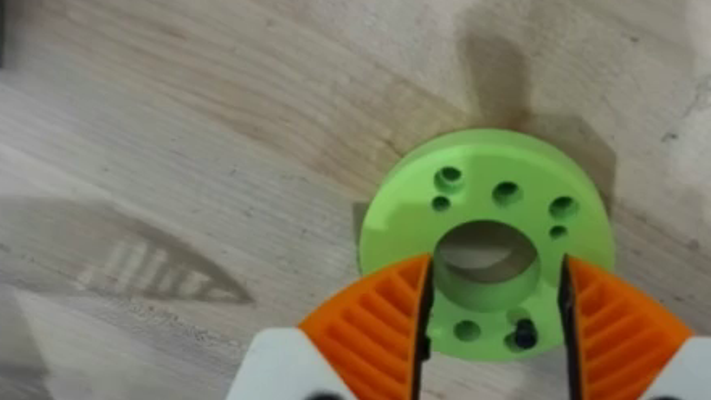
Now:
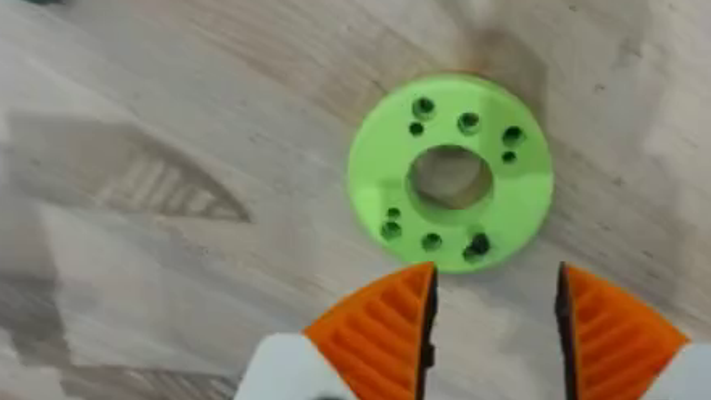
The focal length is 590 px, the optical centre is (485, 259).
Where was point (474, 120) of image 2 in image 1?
[513, 187]
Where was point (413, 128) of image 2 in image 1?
[437, 202]
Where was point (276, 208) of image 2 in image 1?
[280, 288]
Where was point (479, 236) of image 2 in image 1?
[523, 322]
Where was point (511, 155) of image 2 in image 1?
[561, 229]
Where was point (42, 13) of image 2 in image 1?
out of view
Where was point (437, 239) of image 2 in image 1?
[473, 326]
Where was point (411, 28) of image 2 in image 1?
[429, 76]
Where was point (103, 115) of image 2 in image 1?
[72, 193]
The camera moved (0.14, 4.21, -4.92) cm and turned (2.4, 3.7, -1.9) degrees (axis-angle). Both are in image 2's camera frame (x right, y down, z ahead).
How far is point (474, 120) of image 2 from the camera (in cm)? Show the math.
Match in image 1: (513, 187)
Lens distortion: small
With the camera's turn undone = (513, 187) rotated by (-2.4, -3.7, 1.9) degrees = (477, 212)
Parallax in y = 212 - 120 = 92 px
Pixels from centre = 212 - 259 = -47 px
Depth = (focal length * move down - pixels from centre * move ahead) / parallax = (590 * 4.21 - (-47) * (-4.92)) / 92 = (2483.9 - 231.24) / 92 = 2252.66 / 92 = 24.5 cm
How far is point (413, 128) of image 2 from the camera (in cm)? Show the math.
Match in image 1: (437, 202)
Lens distortion: small
With the camera's turn undone = (437, 202) rotated by (-2.4, -3.7, 1.9) degrees = (400, 224)
Parallax in y = 224 - 128 = 96 px
Pixels from centre = 224 - 259 = -35 px
Depth = (focal length * move down - pixels from centre * move ahead) / parallax = (590 * 4.21 - (-35) * (-4.92)) / 96 = (2483.9 - 172.2) / 96 = 2311.7 / 96 = 24.1 cm
